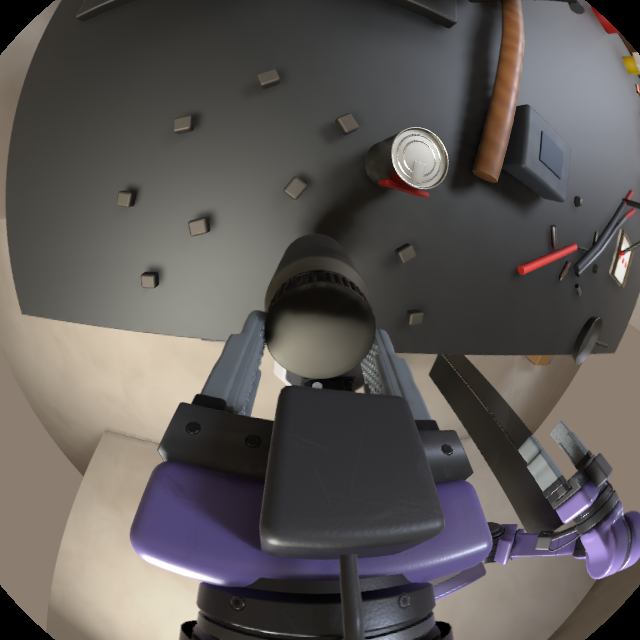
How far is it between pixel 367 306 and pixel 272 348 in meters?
0.06

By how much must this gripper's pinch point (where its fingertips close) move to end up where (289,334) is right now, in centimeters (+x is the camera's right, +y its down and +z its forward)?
(-1.5, -0.4, -1.8)

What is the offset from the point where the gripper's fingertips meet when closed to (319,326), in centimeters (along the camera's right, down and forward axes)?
(0.2, -0.8, -1.9)

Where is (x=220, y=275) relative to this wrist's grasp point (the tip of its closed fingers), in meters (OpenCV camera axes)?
(-0.139, -0.075, 0.173)

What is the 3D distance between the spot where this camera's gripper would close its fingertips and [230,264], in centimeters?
22.6

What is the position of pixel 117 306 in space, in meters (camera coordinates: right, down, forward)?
(-0.338, -0.023, 0.322)

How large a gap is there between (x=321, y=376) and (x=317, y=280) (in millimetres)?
62

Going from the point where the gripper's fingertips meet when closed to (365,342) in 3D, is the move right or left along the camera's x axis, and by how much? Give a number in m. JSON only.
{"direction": "right", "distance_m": 0.029}

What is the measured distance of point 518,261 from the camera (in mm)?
385

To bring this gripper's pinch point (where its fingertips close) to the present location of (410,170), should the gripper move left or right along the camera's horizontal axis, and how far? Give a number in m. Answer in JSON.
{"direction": "right", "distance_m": 0.097}

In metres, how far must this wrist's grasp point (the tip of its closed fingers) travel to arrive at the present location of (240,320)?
0.24

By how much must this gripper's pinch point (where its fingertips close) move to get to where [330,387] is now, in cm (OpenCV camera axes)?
(4.7, 28.0, 89.7)

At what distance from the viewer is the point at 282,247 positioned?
0.33 meters

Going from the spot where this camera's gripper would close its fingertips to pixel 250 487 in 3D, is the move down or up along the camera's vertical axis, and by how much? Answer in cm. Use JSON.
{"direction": "down", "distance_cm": 2.8}

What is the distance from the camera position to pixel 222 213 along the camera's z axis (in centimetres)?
29.2

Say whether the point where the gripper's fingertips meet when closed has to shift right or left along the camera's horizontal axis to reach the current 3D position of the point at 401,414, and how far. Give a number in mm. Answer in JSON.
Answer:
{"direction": "right", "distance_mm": 20}

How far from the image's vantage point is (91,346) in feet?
3.68

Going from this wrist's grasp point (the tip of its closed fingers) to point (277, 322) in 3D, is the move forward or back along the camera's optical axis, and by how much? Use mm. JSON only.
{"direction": "back", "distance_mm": 22}

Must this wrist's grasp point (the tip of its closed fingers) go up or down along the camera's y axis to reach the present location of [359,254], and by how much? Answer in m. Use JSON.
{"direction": "up", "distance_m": 0.105}

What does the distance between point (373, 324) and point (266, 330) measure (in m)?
0.06
